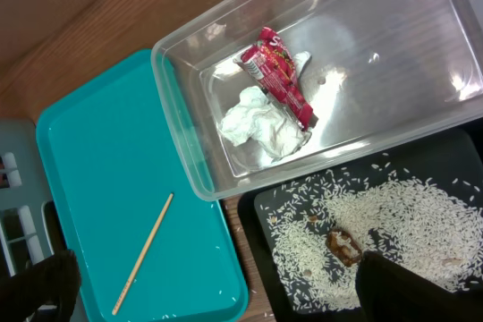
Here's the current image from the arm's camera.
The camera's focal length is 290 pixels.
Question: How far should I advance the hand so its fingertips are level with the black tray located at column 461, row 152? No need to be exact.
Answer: The remaining forward travel before the fingers are even with the black tray located at column 461, row 152 is 8 in.

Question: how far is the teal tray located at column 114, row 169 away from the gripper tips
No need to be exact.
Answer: Distance from the fingertips to the teal tray located at column 114, row 169: 16 in.

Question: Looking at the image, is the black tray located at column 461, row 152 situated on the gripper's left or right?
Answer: In this image, the black tray located at column 461, row 152 sits on the gripper's right.

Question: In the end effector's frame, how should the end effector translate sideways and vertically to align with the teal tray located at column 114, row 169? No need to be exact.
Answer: The sideways and vertical offset from the gripper's axis to the teal tray located at column 114, row 169 is 7 in left and 6 in down.

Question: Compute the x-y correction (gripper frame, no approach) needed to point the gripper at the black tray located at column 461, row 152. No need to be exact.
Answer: The sideways and vertical offset from the gripper's axis to the black tray located at column 461, row 152 is 10 in right and 2 in down.

